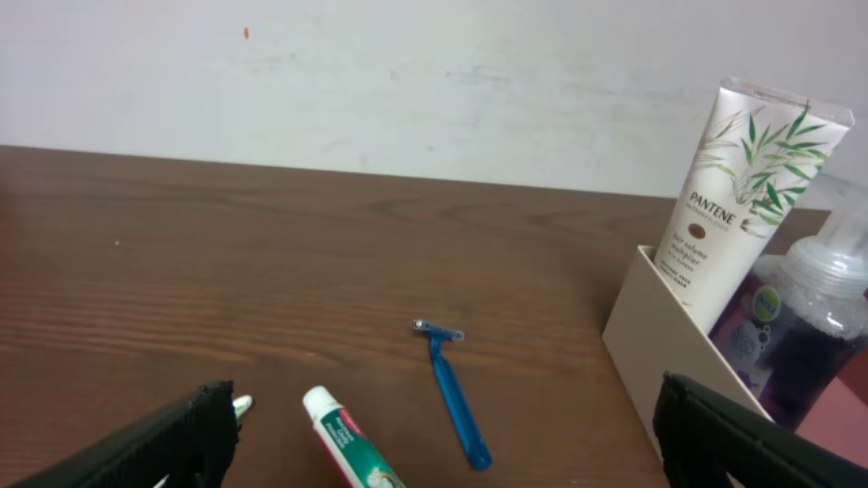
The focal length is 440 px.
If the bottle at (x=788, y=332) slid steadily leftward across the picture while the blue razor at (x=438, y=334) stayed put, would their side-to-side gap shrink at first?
yes

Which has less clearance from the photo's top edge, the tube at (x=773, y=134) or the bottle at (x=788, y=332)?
the tube

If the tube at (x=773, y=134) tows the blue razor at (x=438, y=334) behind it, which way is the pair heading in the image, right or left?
right

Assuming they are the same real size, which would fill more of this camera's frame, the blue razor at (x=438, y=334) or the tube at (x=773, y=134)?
the tube

